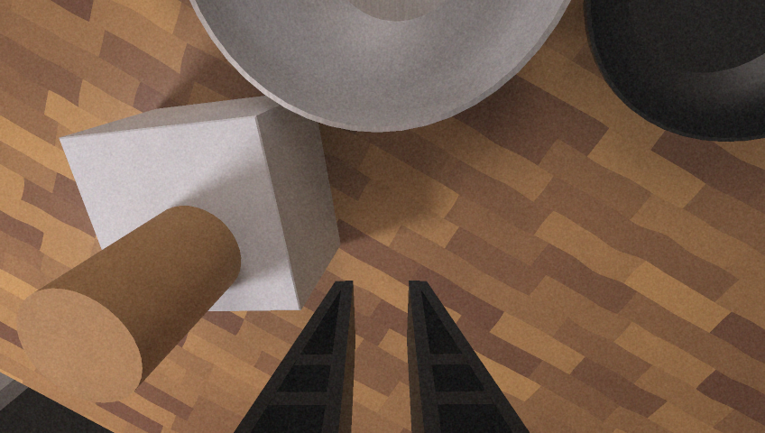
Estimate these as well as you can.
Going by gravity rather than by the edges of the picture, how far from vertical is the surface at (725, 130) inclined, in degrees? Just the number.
10
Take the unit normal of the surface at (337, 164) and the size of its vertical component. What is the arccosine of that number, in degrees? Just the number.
0
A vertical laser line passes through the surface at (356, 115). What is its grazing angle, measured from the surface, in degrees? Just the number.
8
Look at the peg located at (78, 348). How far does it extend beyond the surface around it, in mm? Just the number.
57
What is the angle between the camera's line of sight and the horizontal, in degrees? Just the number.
65
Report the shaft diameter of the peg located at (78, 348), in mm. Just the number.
36
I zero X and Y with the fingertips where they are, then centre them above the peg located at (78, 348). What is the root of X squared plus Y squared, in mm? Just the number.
89
